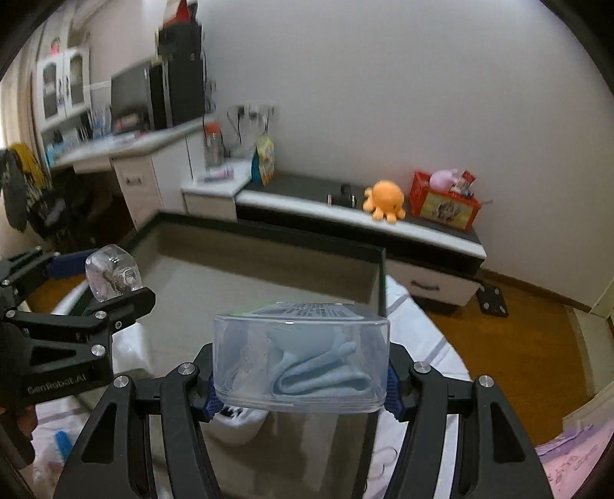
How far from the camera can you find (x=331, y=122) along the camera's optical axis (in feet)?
3.254

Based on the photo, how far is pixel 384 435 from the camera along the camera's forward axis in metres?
0.141

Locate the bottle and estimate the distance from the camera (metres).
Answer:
(113,272), 0.139 metres

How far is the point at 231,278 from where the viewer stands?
0.252 m

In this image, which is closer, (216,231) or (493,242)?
(216,231)

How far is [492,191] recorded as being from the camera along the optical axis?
94.4 centimetres

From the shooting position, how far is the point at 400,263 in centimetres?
94.3

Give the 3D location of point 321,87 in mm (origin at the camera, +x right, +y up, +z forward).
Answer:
(91, 822, 882)

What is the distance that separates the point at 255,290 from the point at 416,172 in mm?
1079

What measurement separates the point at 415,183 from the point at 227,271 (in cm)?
105.8

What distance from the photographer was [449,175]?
85.6 cm

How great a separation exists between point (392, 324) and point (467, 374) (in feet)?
0.334

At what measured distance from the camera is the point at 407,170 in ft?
3.431

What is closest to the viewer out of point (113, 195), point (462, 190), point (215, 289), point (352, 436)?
point (352, 436)

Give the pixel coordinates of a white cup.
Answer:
[240, 426]

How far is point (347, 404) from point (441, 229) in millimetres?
1061

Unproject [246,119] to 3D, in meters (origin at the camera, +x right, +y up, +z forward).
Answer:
(-0.288, 0.749, 1.053)

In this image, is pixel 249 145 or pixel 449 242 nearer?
pixel 449 242

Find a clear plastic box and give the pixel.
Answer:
(303,361)

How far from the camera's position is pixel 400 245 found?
0.919 metres
